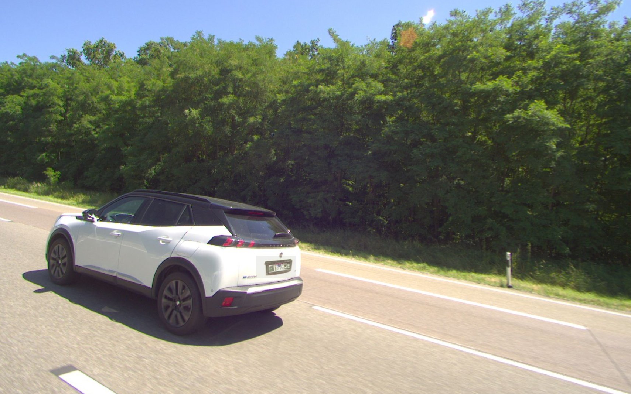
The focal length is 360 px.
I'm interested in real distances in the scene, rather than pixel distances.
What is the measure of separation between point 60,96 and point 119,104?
9.60 m

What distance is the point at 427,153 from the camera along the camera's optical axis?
17.6 meters

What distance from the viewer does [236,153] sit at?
1112 inches

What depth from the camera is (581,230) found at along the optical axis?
59.3ft

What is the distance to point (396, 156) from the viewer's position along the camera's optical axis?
20.8 meters

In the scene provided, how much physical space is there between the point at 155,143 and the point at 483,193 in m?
24.6

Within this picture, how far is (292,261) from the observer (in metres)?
3.38

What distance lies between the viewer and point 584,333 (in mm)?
6837

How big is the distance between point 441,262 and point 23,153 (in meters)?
52.2

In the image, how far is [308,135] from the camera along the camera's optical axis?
2160 cm

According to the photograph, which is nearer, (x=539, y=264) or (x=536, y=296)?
(x=536, y=296)

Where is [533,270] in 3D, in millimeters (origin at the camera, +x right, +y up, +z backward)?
(9147, -2966, -15560)

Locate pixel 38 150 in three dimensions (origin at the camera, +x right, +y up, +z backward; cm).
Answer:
(-3345, 548, -4321)

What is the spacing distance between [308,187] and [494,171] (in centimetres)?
1027

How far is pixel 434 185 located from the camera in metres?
19.0

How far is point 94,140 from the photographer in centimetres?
3510

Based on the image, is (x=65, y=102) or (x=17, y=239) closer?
(x=17, y=239)

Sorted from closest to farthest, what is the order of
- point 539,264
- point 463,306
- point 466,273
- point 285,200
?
point 463,306, point 466,273, point 539,264, point 285,200

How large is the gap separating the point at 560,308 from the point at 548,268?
754 centimetres

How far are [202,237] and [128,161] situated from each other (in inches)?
1216

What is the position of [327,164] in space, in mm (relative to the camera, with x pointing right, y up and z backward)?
(694, 1852, -22082)

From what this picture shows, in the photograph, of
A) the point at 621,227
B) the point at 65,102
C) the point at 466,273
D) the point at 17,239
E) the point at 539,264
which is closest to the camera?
the point at 17,239

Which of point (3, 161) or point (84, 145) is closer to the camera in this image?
point (84, 145)
